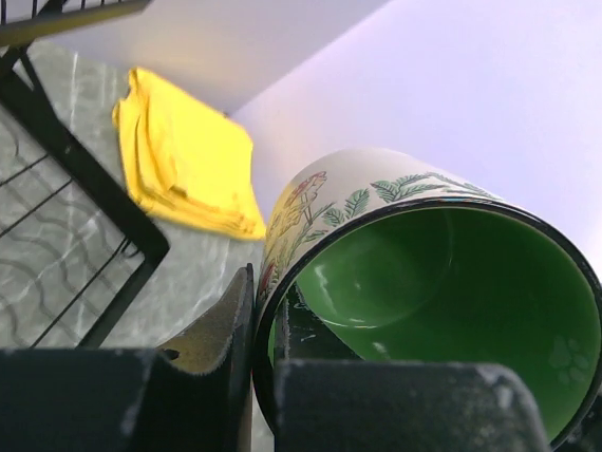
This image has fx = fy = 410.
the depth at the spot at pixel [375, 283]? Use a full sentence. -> The image puts the spot at pixel [375, 283] at a depth of 0.197 m.
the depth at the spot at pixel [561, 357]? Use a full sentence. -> The image puts the spot at pixel [561, 357] at a depth of 0.129 m.
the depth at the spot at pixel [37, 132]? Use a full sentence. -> The image puts the spot at pixel [37, 132] at a depth of 0.441 m.
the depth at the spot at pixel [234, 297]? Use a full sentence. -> The image puts the spot at pixel [234, 297] at a depth of 0.114 m.
